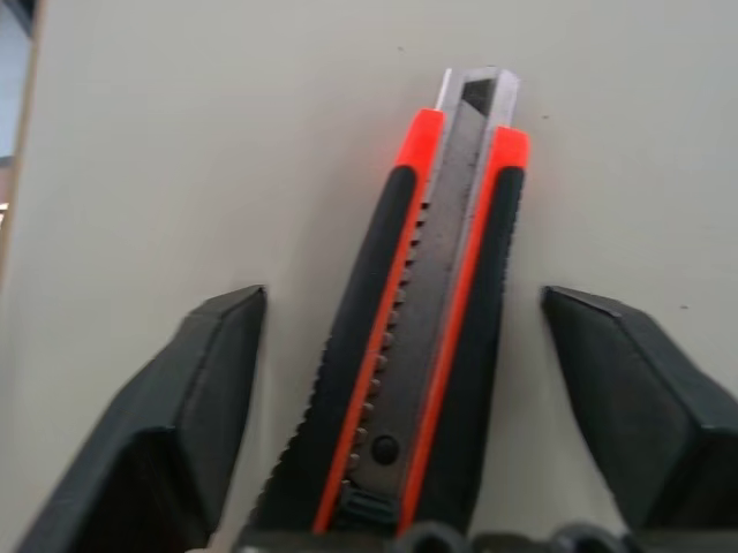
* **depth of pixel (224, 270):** 10.2 cm
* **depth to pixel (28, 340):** 9.9 cm
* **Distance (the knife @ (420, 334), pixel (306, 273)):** 3.0 cm
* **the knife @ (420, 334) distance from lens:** 8.7 cm
